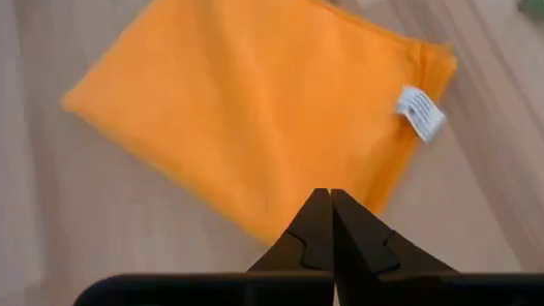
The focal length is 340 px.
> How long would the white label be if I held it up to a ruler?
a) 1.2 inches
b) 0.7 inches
a
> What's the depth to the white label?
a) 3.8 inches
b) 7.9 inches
b
